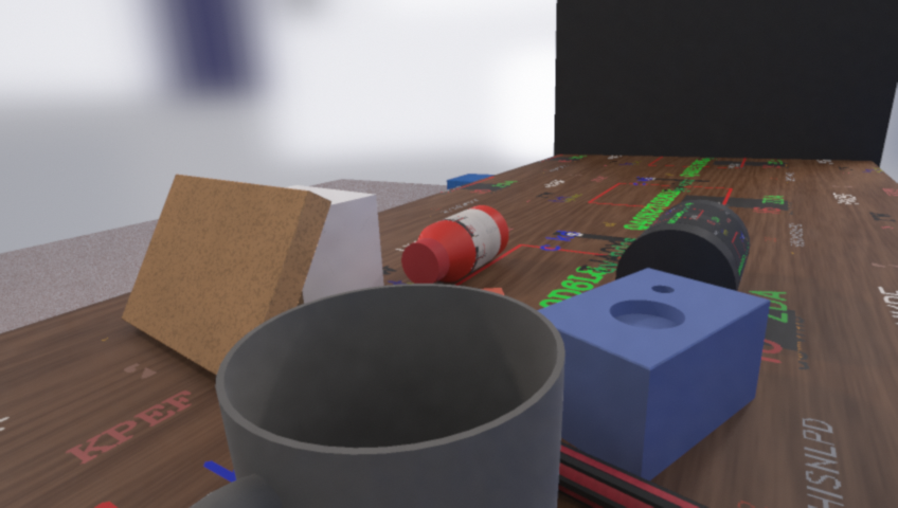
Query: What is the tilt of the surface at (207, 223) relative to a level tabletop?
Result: 59 degrees.
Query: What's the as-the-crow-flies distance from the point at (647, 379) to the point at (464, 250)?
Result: 0.196m.
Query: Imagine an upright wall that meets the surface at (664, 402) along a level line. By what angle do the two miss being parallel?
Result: 0 degrees.
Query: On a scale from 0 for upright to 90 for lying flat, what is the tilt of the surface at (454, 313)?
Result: 1 degree.
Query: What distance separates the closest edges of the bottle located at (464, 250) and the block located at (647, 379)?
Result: 0.124m.
